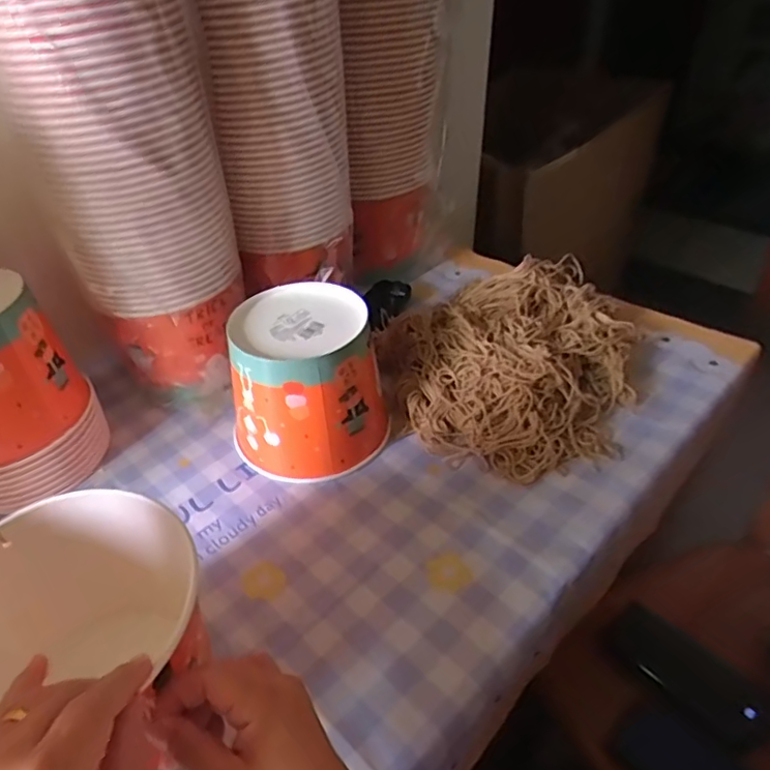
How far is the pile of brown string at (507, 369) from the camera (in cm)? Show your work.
Edge pixels: (410, 428), (634, 325)
True span ≈ 26.1 cm
Apparent span = √((634 - 410)² + (428 - 325)²) = 247 px
Focal length ≈ 590 px
Depth = focal length · true span / apparent span = 590 · 26.1 / 247 = 62.3 cm
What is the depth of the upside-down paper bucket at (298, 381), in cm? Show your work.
Edge pixels: (307, 281), (307, 482)
True span ≈ 19.7 cm
Apparent span = 482 - 281 = 201 px
Depth = focal length · true span / apparent span = 590 · 19.7 / 201 = 57.8 cm
